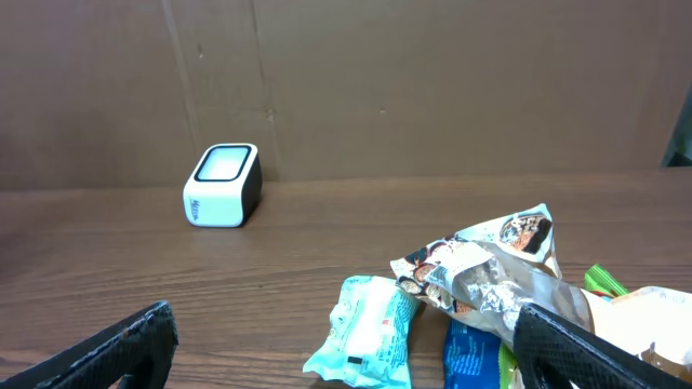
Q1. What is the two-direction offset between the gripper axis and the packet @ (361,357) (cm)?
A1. right by 1.3; down by 14.4

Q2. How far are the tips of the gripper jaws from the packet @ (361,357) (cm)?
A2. 18.2

